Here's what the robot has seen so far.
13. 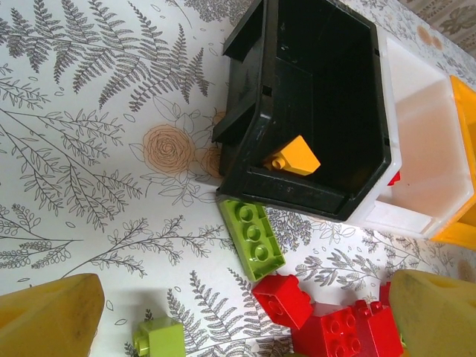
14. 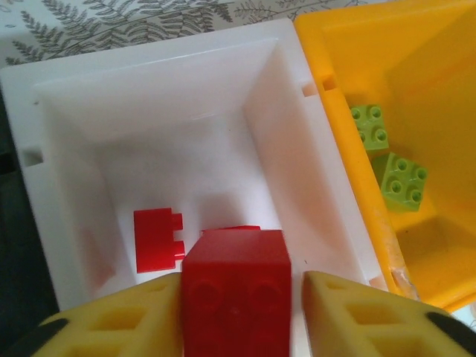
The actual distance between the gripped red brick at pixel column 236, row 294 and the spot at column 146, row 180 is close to 12.6cm.
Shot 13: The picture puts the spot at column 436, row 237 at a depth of 29.9cm.
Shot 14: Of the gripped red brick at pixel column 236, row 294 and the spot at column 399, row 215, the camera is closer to the gripped red brick at pixel column 236, row 294.
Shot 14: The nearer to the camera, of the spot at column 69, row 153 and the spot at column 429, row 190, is the spot at column 69, row 153.
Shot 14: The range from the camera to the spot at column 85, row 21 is 19.1cm.
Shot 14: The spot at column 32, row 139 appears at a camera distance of 10.3cm.
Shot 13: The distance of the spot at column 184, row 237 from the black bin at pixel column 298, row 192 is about 9.0cm.
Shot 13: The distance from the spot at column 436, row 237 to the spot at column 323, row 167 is 14.8cm.
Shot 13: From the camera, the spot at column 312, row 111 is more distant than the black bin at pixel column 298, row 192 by 8.8cm.
